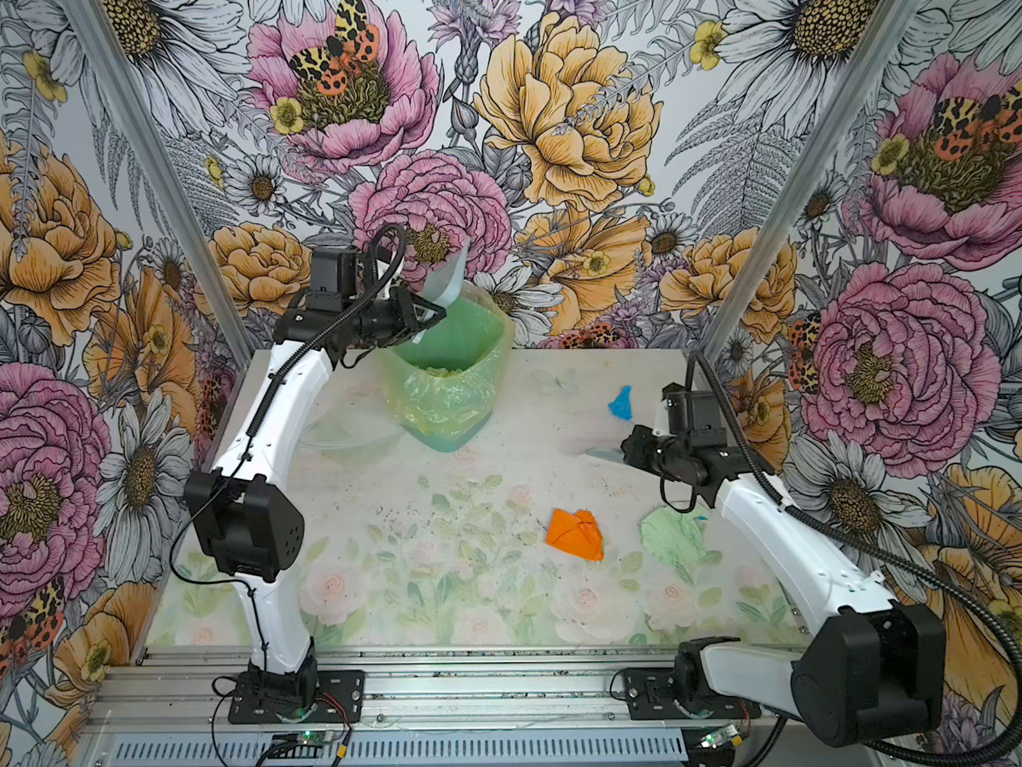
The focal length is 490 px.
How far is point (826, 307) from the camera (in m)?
0.889
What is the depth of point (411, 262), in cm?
106.9
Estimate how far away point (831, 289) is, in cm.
88.1
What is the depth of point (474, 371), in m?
0.845
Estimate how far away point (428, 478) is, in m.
0.999
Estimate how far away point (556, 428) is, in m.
1.092
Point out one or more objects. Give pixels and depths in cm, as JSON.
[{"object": "green trash bin", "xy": [446, 402], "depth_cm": 83.2}, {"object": "large orange crumpled paper", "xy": [579, 534], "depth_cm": 92.2}, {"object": "dark blue paper scrap", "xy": [621, 407], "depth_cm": 111.5}]
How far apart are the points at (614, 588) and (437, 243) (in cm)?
76.1
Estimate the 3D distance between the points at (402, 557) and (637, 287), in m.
0.793
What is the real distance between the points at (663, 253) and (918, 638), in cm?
83.8
